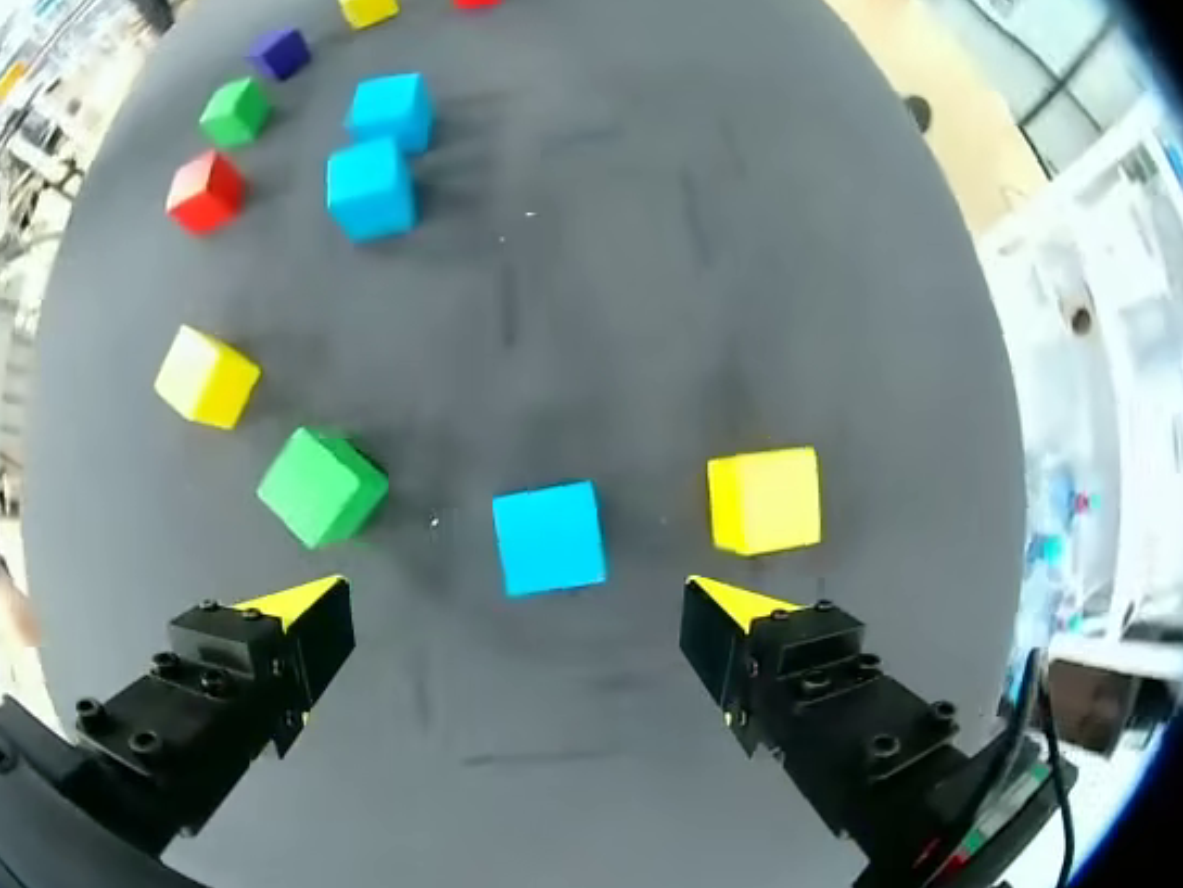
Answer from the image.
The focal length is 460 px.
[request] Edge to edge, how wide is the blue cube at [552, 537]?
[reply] Looks like 31 mm.
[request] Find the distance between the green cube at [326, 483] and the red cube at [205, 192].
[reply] The distance is about 163 mm.
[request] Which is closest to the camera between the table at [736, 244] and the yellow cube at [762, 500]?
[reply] The yellow cube is closer to the camera.
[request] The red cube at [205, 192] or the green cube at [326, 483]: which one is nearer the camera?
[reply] That would be the green cube.
